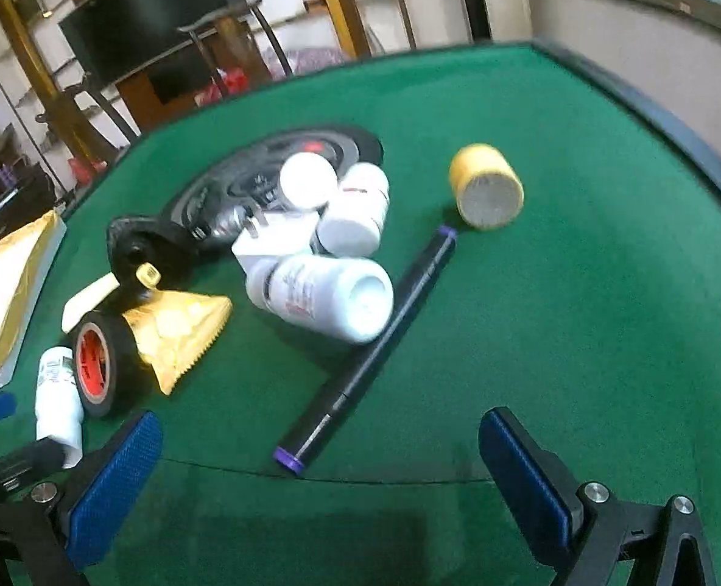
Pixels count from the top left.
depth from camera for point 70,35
I'd say 59.2 inches.
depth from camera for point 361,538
Maybe 4.9 inches.
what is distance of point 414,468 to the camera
5.5 inches, roughly.
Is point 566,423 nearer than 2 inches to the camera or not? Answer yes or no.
No
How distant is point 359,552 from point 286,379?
I get 3.6 inches.
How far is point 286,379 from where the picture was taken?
Maybe 7.2 inches.
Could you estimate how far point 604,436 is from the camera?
5.0 inches.
